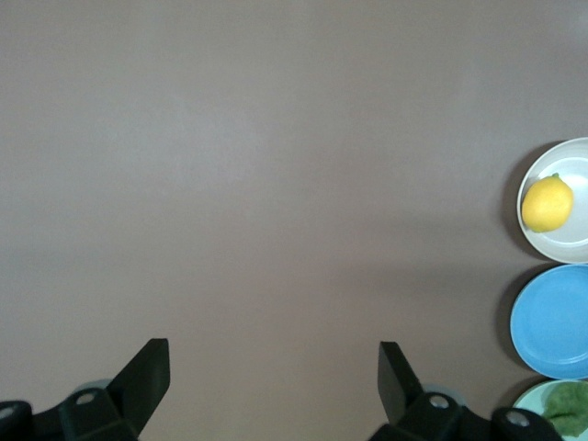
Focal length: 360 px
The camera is 0.597 m above the table.
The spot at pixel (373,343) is 0.000 m above the table.
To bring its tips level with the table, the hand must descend 0.442 m.
